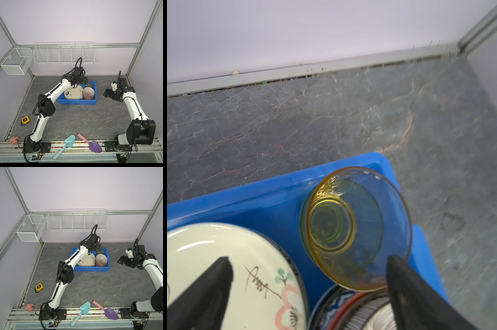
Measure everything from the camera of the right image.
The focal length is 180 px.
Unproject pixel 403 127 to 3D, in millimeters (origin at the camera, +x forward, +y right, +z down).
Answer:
(362, 127, -63)

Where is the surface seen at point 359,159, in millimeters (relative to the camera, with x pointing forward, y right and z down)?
(200, 27, -6)

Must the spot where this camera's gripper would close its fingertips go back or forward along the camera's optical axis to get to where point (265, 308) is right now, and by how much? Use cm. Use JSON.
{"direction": "forward", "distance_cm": 9.6}

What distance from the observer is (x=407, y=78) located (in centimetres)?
40.0

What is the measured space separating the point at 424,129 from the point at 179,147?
16.12 inches

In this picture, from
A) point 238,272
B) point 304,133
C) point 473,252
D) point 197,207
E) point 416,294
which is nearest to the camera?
point 416,294

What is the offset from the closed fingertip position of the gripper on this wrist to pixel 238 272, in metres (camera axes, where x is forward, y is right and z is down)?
(0.095, -0.086, 0.058)

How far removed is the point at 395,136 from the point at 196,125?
1.059ft

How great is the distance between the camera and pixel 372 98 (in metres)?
0.357

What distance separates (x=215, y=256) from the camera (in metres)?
0.181

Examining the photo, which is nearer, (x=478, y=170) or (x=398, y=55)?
(x=478, y=170)

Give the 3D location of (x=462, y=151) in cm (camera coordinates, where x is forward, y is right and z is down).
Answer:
(39.2, 24.1, -2.4)

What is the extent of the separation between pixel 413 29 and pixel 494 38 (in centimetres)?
21.2

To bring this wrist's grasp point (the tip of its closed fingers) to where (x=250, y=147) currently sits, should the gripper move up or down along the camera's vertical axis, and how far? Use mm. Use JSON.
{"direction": "up", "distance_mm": 74}

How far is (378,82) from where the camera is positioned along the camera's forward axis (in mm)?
372

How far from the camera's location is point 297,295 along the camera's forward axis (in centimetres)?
19.5

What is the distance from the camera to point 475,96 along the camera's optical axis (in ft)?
1.466

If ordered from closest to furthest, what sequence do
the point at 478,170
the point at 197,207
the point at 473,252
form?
the point at 197,207 → the point at 473,252 → the point at 478,170

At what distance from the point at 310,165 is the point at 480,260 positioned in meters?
0.309

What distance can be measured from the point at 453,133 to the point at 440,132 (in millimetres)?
30

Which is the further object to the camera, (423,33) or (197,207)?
(423,33)

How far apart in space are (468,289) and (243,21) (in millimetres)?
487

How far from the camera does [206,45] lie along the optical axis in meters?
0.238

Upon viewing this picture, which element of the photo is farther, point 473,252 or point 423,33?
point 423,33

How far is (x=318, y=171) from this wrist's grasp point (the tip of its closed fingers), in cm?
9.8

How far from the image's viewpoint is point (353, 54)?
0.385 metres

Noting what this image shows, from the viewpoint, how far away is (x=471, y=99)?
0.441 meters
